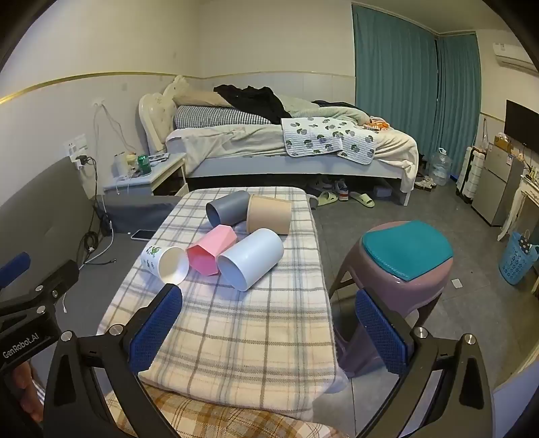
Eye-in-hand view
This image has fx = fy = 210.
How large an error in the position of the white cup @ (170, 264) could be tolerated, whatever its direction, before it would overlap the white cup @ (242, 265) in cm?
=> 7.3
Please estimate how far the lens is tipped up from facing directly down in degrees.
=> 57
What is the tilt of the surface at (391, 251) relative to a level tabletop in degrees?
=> 1
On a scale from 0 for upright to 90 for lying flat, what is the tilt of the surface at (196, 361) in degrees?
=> 90
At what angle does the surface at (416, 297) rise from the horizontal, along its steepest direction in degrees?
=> 78
